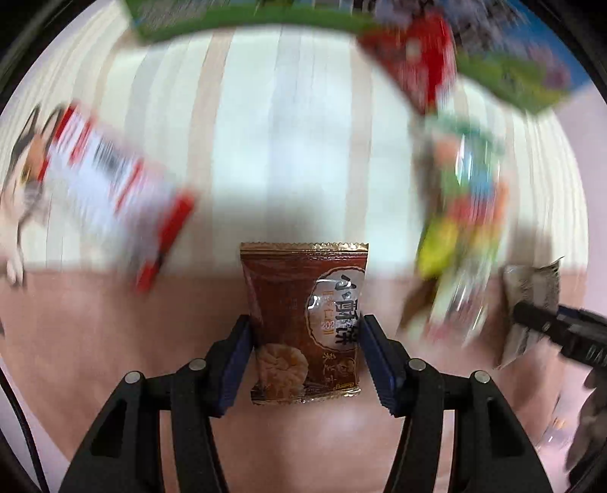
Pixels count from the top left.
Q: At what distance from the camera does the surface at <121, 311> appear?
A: 4.6 inches.
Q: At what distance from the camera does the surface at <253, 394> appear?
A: 3.9 inches.
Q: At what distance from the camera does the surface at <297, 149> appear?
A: 4.7 inches.
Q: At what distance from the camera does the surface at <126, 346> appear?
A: 4.7 inches.
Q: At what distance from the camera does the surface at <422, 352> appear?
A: 5.3 inches.
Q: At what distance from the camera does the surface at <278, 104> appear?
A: 4.6 inches.
